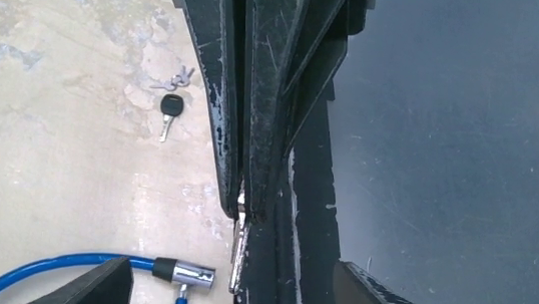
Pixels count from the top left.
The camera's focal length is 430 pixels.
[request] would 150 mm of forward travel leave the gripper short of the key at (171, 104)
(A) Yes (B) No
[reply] A
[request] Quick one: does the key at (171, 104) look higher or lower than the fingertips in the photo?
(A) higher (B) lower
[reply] A
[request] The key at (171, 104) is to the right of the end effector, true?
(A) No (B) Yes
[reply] A
